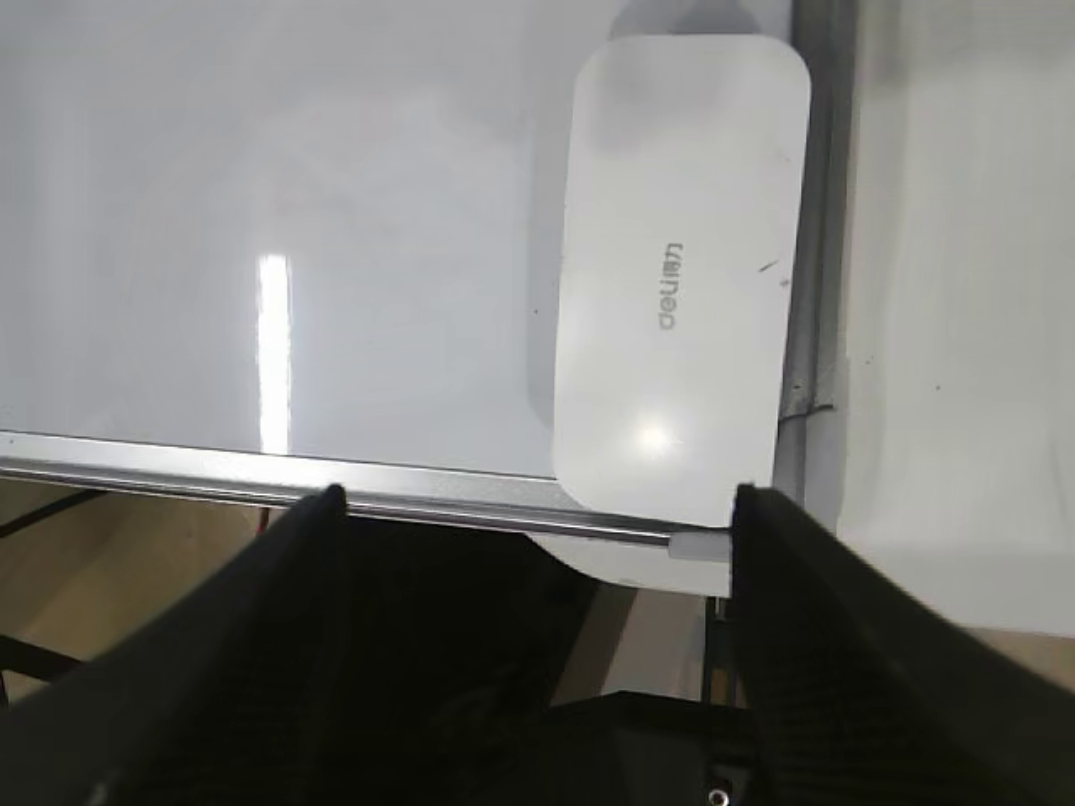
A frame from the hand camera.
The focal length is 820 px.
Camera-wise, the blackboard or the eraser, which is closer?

The eraser

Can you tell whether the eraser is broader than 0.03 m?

Yes

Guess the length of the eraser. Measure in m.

0.133 m

